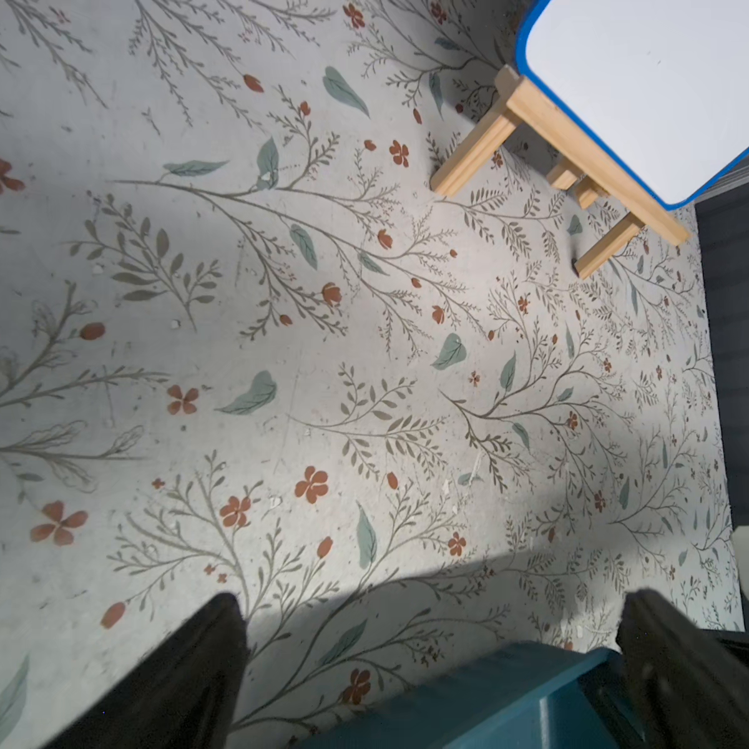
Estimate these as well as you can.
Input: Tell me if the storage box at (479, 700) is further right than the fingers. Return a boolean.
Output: True
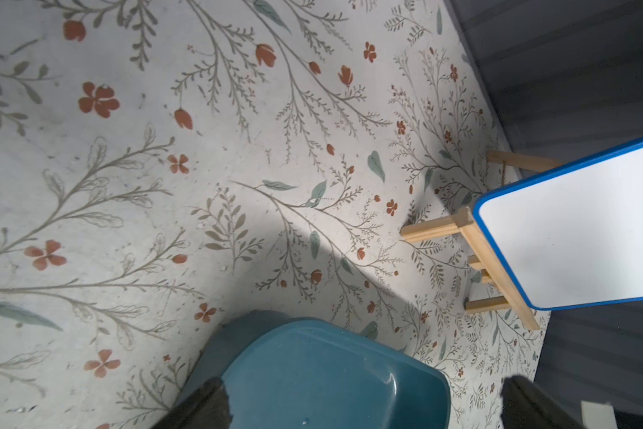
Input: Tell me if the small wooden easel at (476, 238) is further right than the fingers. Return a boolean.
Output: True
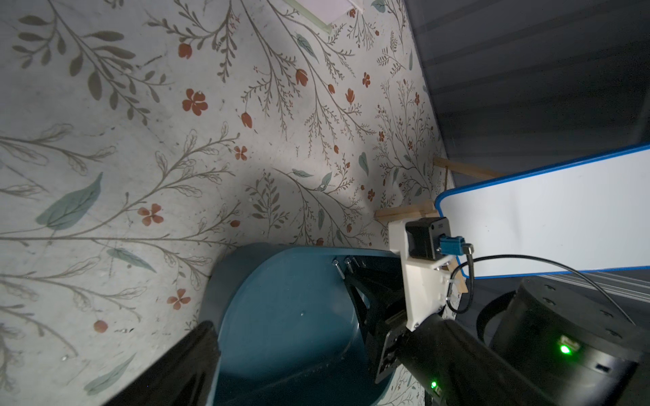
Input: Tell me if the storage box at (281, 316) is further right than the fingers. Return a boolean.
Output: False
